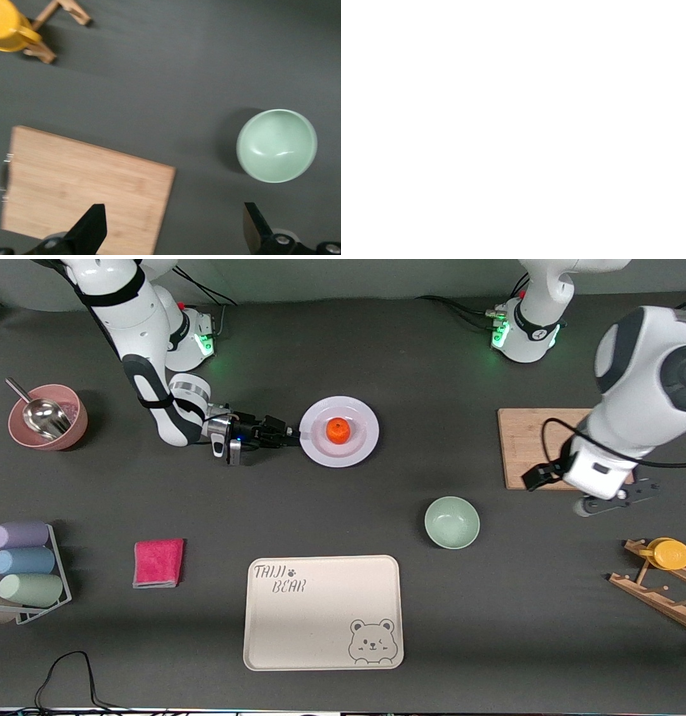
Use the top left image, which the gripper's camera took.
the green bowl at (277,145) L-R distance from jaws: Right by 179 millimetres.
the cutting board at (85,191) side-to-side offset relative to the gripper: Left by 209 millimetres.
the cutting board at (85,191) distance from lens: 489 millimetres.
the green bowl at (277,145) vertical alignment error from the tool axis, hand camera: Up by 5 millimetres.
